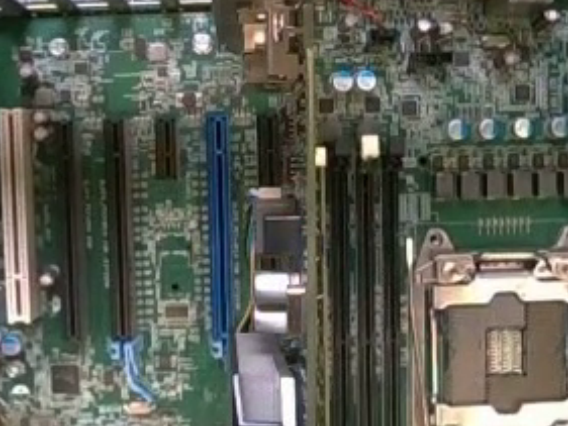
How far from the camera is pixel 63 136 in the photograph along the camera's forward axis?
31.5 centimetres

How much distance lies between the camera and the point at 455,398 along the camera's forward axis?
33.5 cm

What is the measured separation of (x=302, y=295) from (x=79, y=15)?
0.201m

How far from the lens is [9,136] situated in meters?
0.304

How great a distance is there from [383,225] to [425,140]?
0.038m

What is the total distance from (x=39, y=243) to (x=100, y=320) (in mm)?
40

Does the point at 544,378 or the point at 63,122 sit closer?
the point at 63,122

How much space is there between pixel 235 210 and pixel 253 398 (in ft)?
0.582

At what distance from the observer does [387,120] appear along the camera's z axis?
0.326 metres

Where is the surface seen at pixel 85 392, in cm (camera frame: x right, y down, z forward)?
(-8.3, 7.5, 32.7)

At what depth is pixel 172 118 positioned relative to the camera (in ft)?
1.050

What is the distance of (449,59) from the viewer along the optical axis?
0.324m

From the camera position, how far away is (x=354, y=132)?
1.061 ft

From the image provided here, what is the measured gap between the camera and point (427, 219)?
13.01 inches

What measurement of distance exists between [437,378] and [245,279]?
89 mm

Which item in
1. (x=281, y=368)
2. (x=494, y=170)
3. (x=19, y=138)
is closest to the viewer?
(x=281, y=368)

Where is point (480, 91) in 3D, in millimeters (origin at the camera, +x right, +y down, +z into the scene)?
(78, -49, 328)

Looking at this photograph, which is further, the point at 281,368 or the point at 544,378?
the point at 544,378

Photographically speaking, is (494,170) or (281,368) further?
(494,170)

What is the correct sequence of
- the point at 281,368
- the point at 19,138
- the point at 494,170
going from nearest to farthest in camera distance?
the point at 281,368
the point at 19,138
the point at 494,170

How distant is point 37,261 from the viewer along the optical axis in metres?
0.318

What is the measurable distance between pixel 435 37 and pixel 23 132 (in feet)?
0.548

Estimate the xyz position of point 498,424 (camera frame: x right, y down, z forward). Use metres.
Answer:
(0.087, 0.087, 0.337)
